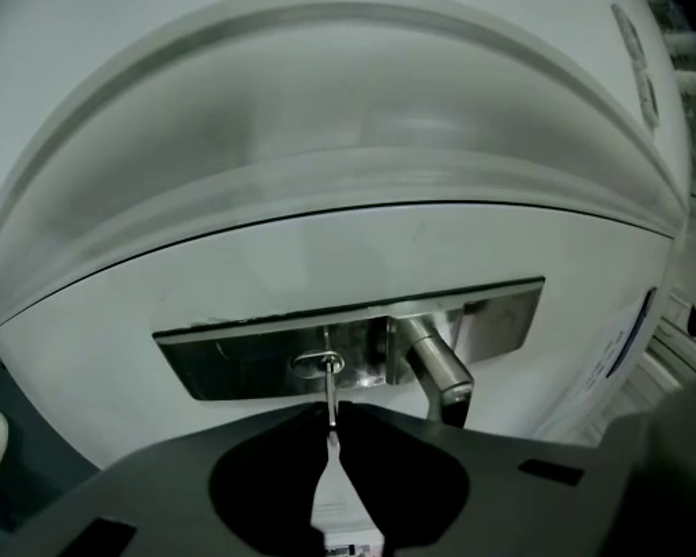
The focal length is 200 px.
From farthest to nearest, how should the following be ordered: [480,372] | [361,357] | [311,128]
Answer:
[480,372] > [361,357] > [311,128]

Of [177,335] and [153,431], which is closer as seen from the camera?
[177,335]

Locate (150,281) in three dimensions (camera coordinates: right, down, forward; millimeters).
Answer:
(-123, -2, 96)

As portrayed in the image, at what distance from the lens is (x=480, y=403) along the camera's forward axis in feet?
0.647

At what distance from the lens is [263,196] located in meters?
0.094

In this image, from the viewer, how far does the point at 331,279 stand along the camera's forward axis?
117 mm

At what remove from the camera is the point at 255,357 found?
0.384 ft

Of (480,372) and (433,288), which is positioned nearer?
(433,288)

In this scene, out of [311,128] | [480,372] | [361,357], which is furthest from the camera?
[480,372]

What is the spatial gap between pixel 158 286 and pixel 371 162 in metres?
0.142

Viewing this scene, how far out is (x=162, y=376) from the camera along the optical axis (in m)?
0.119

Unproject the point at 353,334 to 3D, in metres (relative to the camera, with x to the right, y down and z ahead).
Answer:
(0.004, 0.034, 0.122)

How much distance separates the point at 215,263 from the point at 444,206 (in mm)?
133

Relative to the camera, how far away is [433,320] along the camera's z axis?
125 mm

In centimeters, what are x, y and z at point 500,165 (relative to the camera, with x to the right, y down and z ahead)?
(9.1, -6.9, 10.3)

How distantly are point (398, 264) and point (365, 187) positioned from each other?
0.155 ft

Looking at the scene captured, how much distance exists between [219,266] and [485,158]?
161mm

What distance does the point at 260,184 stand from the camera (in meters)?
0.091

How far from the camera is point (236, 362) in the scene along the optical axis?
117 millimetres

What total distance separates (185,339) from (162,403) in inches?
4.16

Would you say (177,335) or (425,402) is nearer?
(177,335)

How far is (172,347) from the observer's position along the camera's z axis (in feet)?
0.349
